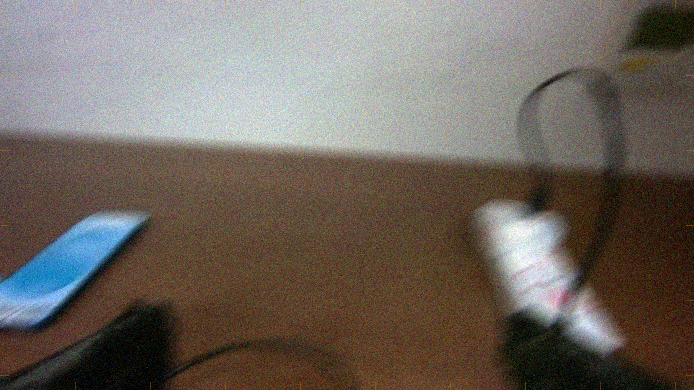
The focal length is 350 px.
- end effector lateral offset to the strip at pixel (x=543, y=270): Right: 18.7 cm
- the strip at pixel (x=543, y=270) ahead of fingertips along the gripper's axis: 20.0 cm
